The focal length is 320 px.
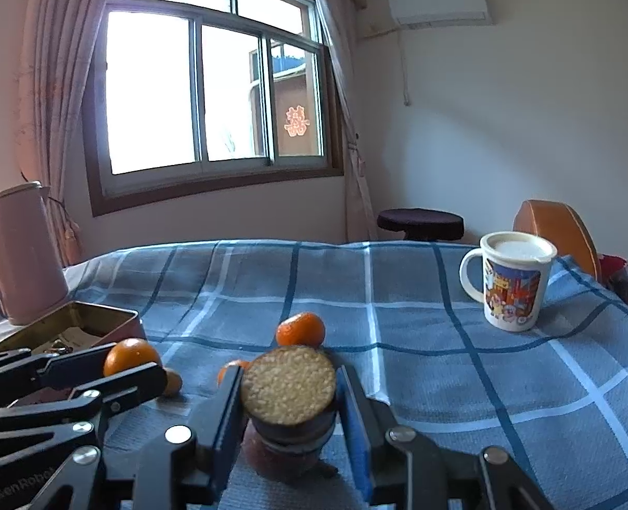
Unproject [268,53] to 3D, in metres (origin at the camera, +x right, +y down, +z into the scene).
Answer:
(-0.259, -1.317, 1.756)

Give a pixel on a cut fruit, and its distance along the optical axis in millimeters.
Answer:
(287, 385), 100 millimeters

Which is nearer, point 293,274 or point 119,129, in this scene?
point 293,274

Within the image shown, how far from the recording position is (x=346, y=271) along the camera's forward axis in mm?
436

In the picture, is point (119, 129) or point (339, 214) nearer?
point (119, 129)

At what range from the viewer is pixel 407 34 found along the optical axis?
2.099 meters

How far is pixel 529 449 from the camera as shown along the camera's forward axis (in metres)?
0.156

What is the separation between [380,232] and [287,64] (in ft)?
4.990

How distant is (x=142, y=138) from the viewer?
1.273m

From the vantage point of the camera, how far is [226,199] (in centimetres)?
161.8

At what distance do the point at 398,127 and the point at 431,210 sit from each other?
74.9cm

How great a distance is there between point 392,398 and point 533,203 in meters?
1.387

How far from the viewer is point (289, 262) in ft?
1.491

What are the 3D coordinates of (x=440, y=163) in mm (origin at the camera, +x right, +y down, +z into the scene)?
(1007, -740, 2318)

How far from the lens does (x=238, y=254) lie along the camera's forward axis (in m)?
0.472

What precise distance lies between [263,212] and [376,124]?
138.1cm

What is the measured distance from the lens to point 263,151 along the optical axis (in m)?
1.944

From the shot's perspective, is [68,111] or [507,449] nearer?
[507,449]
